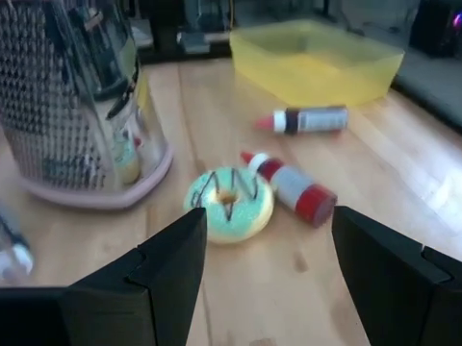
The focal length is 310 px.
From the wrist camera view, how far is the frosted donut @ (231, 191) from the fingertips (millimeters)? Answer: 188 mm
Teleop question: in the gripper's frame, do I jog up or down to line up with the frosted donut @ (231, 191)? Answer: Down
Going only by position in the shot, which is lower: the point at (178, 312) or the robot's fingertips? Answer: The point at (178, 312)
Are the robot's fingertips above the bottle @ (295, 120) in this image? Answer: No
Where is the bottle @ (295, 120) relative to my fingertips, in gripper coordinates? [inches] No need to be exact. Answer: Right: 2 in, down: 1 in, forward: 12 in
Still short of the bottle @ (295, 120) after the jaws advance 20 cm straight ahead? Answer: Yes
